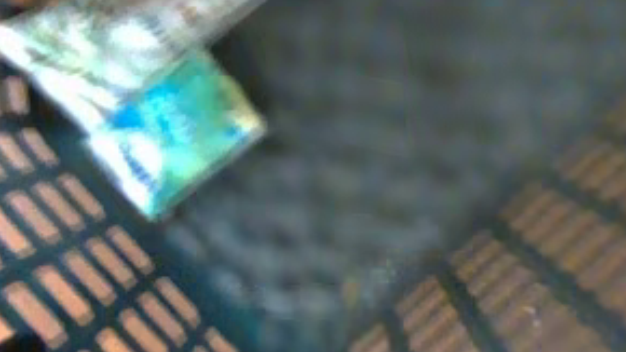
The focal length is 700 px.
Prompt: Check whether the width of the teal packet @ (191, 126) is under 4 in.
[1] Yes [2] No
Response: 1

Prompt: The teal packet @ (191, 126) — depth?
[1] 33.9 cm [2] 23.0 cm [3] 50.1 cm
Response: 1

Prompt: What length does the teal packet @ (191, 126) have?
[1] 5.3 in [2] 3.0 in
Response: 2

